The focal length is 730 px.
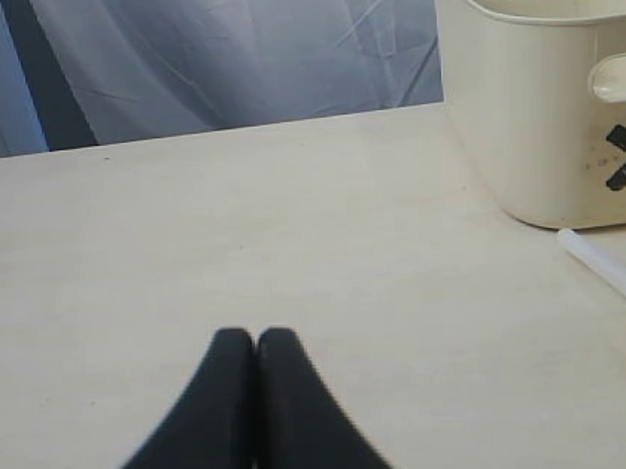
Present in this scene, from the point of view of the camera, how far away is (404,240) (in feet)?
1.633

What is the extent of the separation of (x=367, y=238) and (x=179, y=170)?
0.669ft

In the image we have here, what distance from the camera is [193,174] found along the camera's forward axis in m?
0.615

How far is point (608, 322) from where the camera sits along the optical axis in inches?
16.29

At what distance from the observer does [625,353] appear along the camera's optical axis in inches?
15.44

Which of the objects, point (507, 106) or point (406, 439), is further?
point (507, 106)

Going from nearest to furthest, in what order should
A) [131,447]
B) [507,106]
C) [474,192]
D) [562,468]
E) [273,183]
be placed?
[562,468] → [131,447] → [507,106] → [474,192] → [273,183]

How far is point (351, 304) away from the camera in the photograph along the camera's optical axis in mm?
446

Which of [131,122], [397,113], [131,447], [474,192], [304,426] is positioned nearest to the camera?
[304,426]

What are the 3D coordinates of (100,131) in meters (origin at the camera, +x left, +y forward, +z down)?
(0.279, 0.939, -0.135)

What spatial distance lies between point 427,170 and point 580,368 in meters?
0.228

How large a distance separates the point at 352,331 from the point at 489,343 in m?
0.074

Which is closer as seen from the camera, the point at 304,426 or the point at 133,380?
the point at 304,426

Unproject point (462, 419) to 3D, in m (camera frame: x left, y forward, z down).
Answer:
(-0.070, 0.365, 0.087)

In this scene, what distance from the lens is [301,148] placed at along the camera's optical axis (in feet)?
2.089

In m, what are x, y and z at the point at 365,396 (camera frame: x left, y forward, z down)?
(-0.026, 0.382, 0.082)

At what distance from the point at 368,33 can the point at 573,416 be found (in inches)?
21.47

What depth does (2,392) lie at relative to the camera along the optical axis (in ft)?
1.344

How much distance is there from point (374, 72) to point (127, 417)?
558mm

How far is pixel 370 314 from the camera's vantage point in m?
0.436

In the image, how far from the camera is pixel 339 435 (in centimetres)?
8.6

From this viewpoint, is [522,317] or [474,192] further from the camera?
[474,192]

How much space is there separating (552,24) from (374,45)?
0.428 metres
